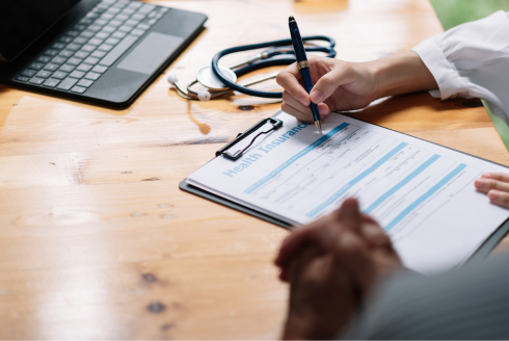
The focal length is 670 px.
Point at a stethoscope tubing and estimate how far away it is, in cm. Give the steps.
Pixel: (266, 62)
Edge pixels: (217, 77), (335, 42)
Apparent span = √((335 − 217)² + (77 − 42)²) = 123 px
Real span ≈ 17.3 cm
Distance = focal length × real span / apparent span = 670 × 17.3 / 123 = 94.2 cm
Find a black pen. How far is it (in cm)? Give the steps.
Pixel: (303, 67)
Edge pixels: (291, 17), (320, 133)
Apparent span = √((320 − 291)² + (133 − 17)²) = 120 px
Real span ≈ 14.7 cm
Distance = focal length × real span / apparent span = 670 × 14.7 / 120 = 82.1 cm
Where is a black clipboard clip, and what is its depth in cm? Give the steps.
Pixel: (244, 135)
Edge pixels: (216, 155), (279, 120)
Apparent span = √((279 − 216)² + (155 − 120)²) = 72 px
Real span ≈ 8.3 cm
Distance = focal length × real span / apparent span = 670 × 8.3 / 72 = 77.2 cm
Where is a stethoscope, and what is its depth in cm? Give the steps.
Pixel: (256, 62)
Edge pixels: (177, 92), (332, 40)
Apparent span = √((332 − 177)² + (92 − 40)²) = 163 px
Real span ≈ 22.4 cm
Distance = focal length × real span / apparent span = 670 × 22.4 / 163 = 92.1 cm
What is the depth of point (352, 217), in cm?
59.9
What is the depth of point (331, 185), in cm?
73.0
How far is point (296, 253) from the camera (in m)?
0.614
